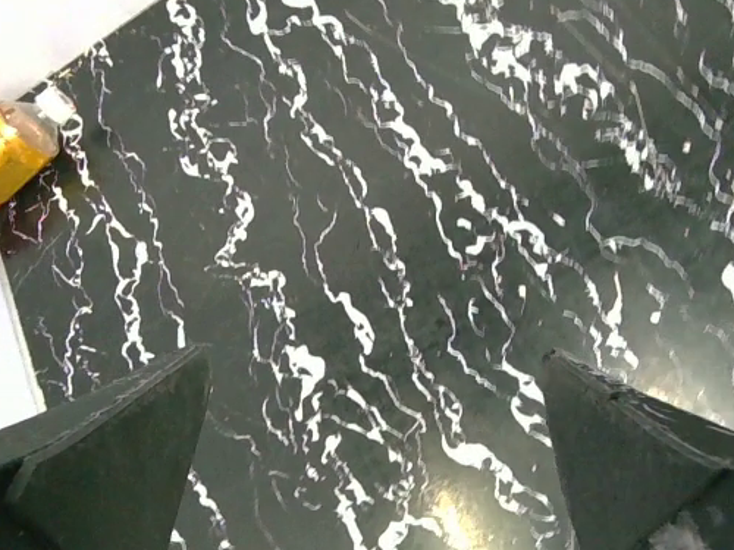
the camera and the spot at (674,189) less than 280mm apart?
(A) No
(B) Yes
A
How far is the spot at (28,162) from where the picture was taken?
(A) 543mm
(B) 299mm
A
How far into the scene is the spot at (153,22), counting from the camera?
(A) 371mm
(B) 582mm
B
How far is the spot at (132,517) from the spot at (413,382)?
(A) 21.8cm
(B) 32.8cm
B
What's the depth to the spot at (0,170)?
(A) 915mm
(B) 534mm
B
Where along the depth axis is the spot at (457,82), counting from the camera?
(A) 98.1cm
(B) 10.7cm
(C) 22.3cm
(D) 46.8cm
D
